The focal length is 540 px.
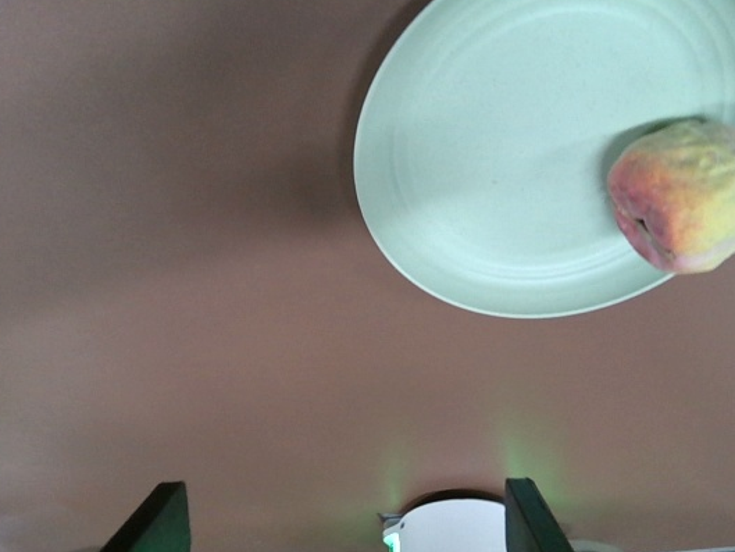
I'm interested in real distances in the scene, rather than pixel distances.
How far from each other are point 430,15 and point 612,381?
1.097 ft

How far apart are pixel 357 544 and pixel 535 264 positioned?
0.506 m

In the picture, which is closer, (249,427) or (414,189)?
(414,189)

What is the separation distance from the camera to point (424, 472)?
0.556 metres

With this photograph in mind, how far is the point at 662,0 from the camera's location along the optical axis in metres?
0.248

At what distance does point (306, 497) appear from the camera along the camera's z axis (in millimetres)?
602

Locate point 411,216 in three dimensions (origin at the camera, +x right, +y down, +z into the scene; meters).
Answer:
(0.027, -0.036, 0.327)

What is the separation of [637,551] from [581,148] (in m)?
0.610

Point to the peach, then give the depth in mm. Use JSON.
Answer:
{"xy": [689, 195], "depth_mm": 254}

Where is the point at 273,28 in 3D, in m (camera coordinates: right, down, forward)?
(-0.047, -0.123, 0.271)

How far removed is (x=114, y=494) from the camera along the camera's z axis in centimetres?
61.6

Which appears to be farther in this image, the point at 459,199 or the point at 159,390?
the point at 159,390

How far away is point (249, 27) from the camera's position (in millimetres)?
272

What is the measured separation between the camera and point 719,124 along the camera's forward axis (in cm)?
27.6

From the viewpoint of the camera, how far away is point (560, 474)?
1.799 ft

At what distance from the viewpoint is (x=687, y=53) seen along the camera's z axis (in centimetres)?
26.4

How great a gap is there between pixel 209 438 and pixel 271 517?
182mm

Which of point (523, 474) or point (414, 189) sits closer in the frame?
point (414, 189)
